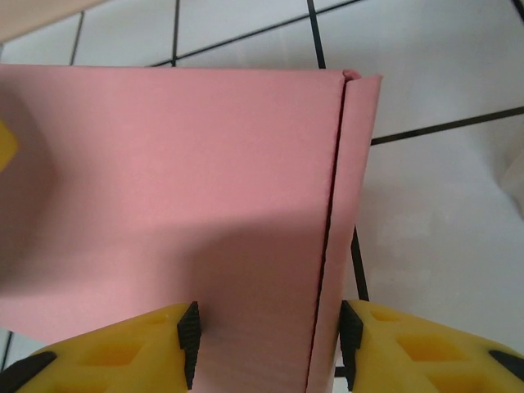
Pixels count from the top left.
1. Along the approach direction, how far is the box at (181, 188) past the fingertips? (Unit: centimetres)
about 2.1 cm
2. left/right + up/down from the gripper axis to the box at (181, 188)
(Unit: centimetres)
left 2.6 cm / up 3.2 cm
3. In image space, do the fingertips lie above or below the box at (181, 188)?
below
